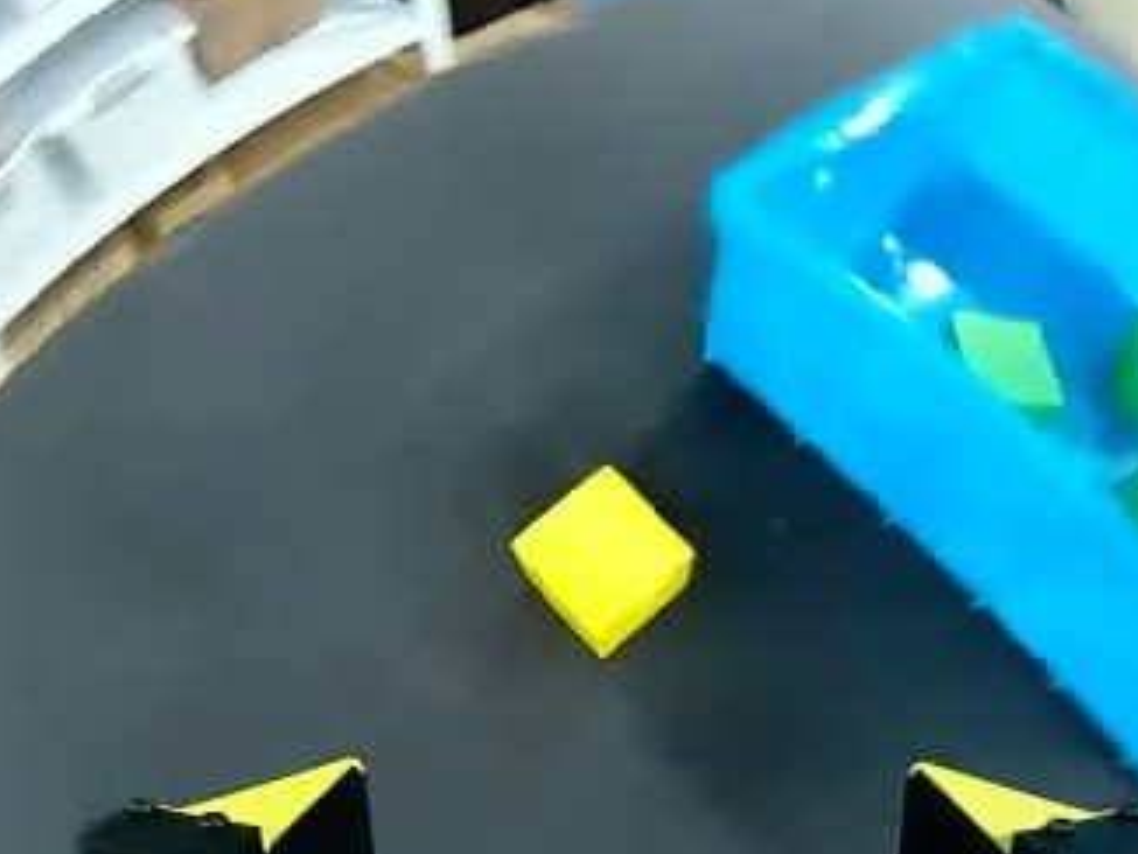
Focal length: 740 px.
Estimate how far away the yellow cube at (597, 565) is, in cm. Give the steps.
Actual size ≈ 3.2 cm
Opposite edges: (554, 609), (653, 510)
Apparent size = √((653 − 554)² + (609 − 510)²) = 140 px
Distance = focal length × actual size ÷ apparent size = 740 × 3.2 ÷ 140 = 16.9 cm
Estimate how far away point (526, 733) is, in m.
0.181
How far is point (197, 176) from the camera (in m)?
1.200
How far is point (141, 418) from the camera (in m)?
0.214
